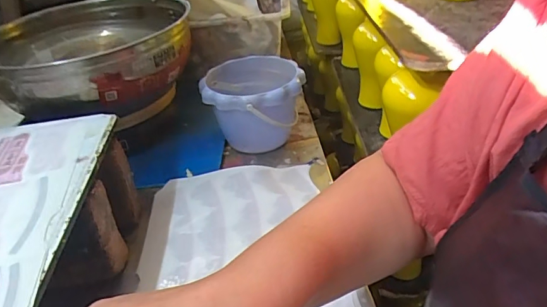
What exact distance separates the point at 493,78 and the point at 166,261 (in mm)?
403

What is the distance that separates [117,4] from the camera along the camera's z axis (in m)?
0.853

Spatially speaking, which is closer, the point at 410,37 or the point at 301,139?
the point at 410,37

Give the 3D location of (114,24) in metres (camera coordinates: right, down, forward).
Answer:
(-0.318, -0.257, 0.856)

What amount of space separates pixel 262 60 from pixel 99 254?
0.414 metres

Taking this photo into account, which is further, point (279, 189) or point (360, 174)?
point (279, 189)

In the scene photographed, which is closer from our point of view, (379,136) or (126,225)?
(126,225)

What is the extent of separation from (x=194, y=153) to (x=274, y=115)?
0.165 m

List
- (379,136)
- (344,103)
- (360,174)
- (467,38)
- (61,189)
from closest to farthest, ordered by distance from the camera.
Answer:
(360,174) < (61,189) < (467,38) < (379,136) < (344,103)

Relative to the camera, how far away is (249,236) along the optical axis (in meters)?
0.540

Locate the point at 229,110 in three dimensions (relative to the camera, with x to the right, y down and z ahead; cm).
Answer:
(-6.3, -6.0, 61.0)

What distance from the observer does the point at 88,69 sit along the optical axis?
55.5 centimetres

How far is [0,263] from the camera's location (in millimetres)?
348

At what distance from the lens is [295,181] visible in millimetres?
618

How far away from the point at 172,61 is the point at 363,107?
1.516ft

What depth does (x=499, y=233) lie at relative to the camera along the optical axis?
0.734 feet

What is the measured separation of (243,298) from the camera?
0.216 m

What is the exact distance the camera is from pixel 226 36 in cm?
89.3

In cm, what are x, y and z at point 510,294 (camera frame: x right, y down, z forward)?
(12.0, 7.2, 22.2)

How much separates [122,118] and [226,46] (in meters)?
0.342

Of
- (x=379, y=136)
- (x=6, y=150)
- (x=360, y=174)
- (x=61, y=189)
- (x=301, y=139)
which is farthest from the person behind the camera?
(x=379, y=136)

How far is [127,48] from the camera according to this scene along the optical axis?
0.563m

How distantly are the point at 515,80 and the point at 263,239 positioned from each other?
0.177m
